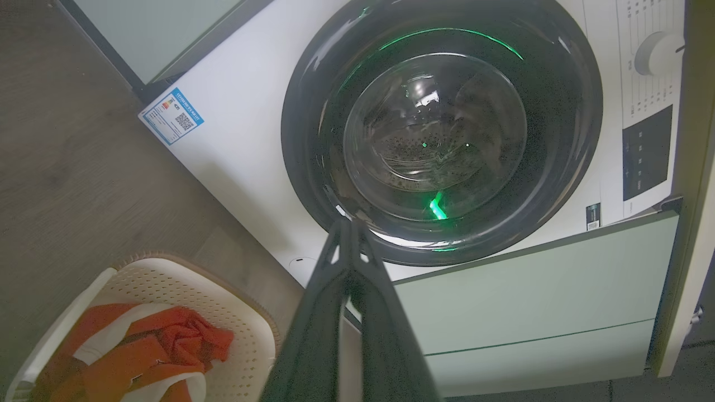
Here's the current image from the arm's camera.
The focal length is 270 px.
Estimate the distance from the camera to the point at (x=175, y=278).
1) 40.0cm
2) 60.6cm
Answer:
1
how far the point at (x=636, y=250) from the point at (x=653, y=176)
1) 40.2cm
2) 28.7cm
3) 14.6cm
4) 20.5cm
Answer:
4
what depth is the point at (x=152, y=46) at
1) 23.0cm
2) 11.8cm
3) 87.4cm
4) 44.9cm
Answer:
4
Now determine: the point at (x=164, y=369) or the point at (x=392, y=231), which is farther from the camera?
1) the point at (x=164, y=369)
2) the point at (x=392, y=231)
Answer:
2
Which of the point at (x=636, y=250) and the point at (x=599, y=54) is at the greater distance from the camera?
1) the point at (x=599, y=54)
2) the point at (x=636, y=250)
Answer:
2
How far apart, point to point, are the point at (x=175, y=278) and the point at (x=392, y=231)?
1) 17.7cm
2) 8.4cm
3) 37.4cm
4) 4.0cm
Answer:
3
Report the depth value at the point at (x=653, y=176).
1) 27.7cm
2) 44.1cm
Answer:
2
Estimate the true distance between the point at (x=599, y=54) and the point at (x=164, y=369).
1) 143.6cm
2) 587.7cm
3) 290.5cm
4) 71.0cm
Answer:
4
